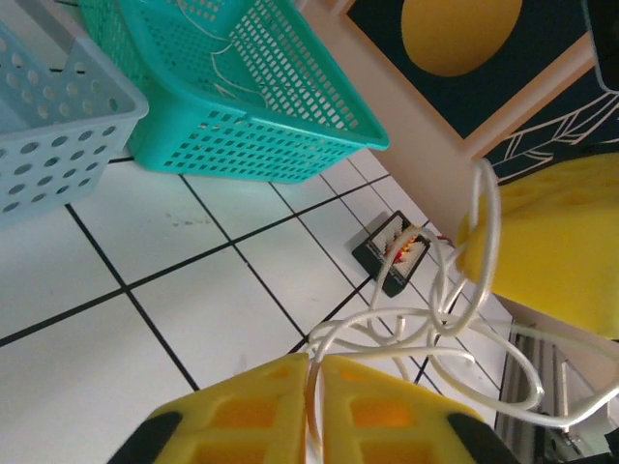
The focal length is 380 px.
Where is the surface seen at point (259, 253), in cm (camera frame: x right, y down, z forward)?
(-4.2, 1.7, 33.4)

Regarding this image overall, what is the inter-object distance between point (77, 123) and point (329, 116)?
29.2 cm

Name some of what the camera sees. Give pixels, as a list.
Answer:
- white cable (426,324)

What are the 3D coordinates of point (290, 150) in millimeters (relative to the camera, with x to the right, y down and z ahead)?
(-15, -75, 340)

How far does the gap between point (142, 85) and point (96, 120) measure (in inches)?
2.53

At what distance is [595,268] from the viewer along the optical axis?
0.089 metres

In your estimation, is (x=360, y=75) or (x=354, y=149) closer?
(x=354, y=149)

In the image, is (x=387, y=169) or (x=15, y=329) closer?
(x=15, y=329)

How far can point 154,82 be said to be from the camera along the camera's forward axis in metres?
0.233

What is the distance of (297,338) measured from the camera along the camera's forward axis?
30.2 cm

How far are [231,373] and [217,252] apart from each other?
0.097m

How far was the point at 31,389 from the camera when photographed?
0.596ft

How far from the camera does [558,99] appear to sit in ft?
1.824

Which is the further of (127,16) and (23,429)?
(127,16)

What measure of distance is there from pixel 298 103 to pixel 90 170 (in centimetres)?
28.1

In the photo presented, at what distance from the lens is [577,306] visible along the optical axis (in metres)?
0.092

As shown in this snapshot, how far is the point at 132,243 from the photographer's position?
26.2 centimetres

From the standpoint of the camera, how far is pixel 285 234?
37.2cm
